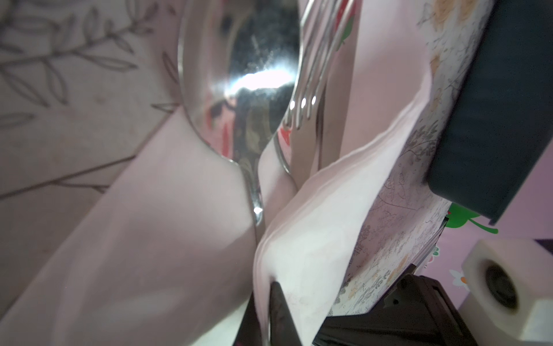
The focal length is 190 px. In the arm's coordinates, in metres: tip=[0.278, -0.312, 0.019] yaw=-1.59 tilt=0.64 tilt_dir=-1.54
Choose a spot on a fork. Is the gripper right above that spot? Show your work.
Fork: pixel (317, 59)
Going straight down, the gripper lands at: (255, 279)
Error right in the picture ≈ 0.027 m
Error up in the picture ≈ 0.095 m
Picture right, in the arm's axes = (cos(yaw), sin(yaw)) = (cos(-1.59), sin(-1.59)) = (-0.019, -1.000)
Picture up, in the arm's axes = (-sin(yaw), cos(yaw)) = (1.000, -0.019)
Move = error right × picture right + error up × picture up = 0.027 × (-0.019, -1.000) + 0.095 × (1.000, -0.019) = (0.094, -0.029) m
New position = tip + move = (0.278, -0.312) + (0.094, -0.029) = (0.372, -0.341) m
Length of the move = √(0.094² + (-0.029)²) = 0.098 m
Lined up (within 0.02 m)? 0.098 ≥ 0.02, so no
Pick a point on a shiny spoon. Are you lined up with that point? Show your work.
Shiny spoon: pixel (239, 59)
Going straight down, the gripper lands at: (255, 279)
Error right in the picture ≈ -0.006 m
Error up in the picture ≈ 0.092 m
Picture right, in the arm's axes = (cos(yaw), sin(yaw)) = (cos(-1.59), sin(-1.59)) = (-0.019, -1.000)
Picture up, in the arm's axes = (-sin(yaw), cos(yaw)) = (1.000, -0.019)
Move = error right × picture right + error up × picture up = -0.006 × (-0.019, -1.000) + 0.092 × (1.000, -0.019) = (0.092, 0.004) m
New position = tip + move = (0.278, -0.312) + (0.092, 0.004) = (0.370, -0.308) m
Length of the move = √(0.092² + 0.004²) = 0.092 m
Lined up (within 0.02 m)? 0.092 ≥ 0.02, so no
